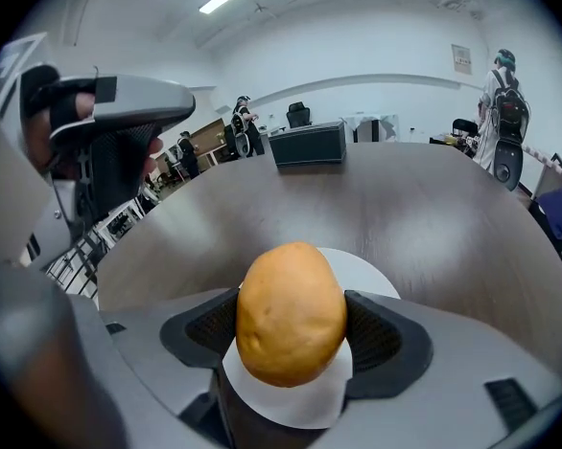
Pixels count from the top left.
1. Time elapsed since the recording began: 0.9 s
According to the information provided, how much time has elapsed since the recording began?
The elapsed time since the recording began is 0.9 s.
2. For my depth test, please say which of the spot at pixel (x=203, y=119) and the spot at pixel (x=393, y=108) is the farther object.
The spot at pixel (x=203, y=119)
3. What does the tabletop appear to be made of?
Dark brown wood or wood laminate
4. Tell me the distance from the camera to the spot at pixel (x=226, y=168). Measure in cm. No need to be exact. Don't use digits.
Seventy centimetres
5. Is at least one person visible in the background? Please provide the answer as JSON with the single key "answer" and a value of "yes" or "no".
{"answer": "yes"}
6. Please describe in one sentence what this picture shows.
A gripper holds a rounded, orange-brown object resembling a potato above a white plate on a brown table, with a dark box farther back and several people standing in a white-walled room.
7. Tell me the distance from the viewpoint to the black box at (x=308, y=144). Measure in cm. No need to be exact. Don't use digits.
Thirty-seven centimetres
8. How far from the camera would you say the spot at pixel (x=295, y=170) is in cm? No need to be exact. Don't use digits.
Forty centimetres
